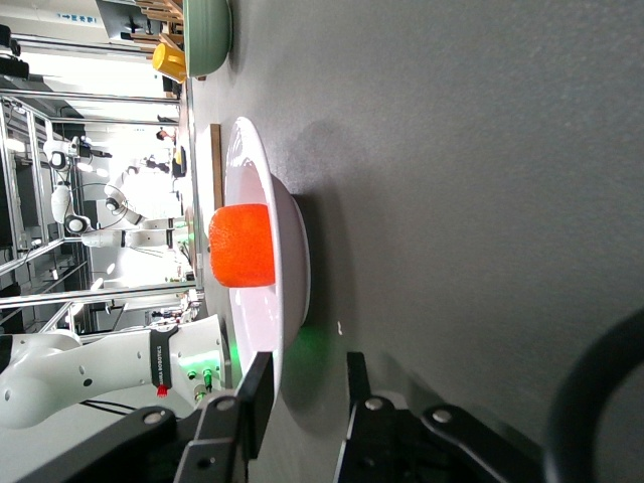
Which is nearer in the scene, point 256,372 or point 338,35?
point 256,372

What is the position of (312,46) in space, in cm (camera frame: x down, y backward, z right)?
(-11.8, -23.3, -0.8)

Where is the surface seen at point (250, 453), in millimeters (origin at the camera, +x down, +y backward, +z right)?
(69, -127, -25)

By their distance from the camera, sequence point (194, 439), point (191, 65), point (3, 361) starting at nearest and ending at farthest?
point (194, 439), point (191, 65), point (3, 361)

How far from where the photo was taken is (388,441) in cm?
9.4

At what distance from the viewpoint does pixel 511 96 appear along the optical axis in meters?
0.100

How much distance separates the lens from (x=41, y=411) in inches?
26.09

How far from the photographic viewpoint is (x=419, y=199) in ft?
0.462

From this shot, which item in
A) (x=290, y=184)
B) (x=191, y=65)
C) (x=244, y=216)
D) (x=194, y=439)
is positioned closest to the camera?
(x=194, y=439)

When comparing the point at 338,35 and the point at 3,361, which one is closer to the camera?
the point at 338,35

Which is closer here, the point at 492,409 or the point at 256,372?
the point at 492,409

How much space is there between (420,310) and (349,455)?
6.8 cm

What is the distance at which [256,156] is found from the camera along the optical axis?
237mm

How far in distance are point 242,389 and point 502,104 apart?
0.385 feet

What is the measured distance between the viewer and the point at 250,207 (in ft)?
0.907

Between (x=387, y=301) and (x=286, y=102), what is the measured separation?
190mm

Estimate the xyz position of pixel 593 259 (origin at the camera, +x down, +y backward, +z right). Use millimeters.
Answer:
(3, -83, 58)

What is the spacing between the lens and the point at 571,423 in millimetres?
90

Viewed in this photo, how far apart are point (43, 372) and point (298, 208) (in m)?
0.674

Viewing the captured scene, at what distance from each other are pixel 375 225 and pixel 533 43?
0.093 m

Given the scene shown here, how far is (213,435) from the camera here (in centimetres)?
10.0

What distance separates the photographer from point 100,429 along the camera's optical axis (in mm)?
860

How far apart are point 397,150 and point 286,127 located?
16.3 cm
